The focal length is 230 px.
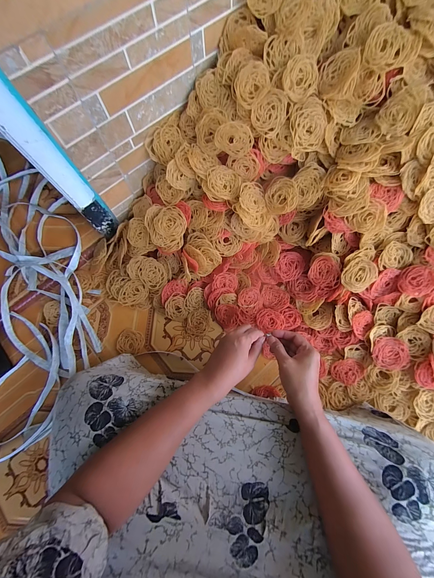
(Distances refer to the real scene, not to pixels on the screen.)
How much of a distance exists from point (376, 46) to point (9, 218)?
32.63 inches

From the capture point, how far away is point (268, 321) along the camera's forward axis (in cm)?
50.0

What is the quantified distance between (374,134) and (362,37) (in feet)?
0.47

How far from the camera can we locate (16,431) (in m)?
0.47

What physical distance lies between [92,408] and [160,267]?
0.943ft

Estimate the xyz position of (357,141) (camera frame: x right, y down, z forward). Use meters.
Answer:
(0.227, -0.239, 0.371)

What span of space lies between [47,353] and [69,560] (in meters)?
0.39

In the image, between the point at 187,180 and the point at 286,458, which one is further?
the point at 187,180

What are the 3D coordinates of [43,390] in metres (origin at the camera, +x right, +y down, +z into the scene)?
(-0.353, 0.207, 0.467)

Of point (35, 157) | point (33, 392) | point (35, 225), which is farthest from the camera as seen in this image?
point (35, 225)

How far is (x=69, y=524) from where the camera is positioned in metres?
0.23

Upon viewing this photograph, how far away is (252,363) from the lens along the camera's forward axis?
0.39 metres

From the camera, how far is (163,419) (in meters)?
0.33

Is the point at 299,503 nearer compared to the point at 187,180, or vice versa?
the point at 299,503

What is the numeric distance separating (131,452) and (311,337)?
383 mm

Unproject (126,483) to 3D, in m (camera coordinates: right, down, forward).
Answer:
(-0.113, 0.245, 0.289)

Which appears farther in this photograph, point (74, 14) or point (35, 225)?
point (35, 225)

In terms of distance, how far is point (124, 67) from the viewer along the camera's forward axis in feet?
1.09

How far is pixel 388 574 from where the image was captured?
0.822 ft

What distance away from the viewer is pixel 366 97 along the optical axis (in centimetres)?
36.8

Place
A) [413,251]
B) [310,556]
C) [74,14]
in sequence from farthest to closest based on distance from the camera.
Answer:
1. [413,251]
2. [310,556]
3. [74,14]

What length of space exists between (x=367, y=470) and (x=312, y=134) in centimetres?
53.0

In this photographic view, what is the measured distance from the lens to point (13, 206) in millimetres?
603
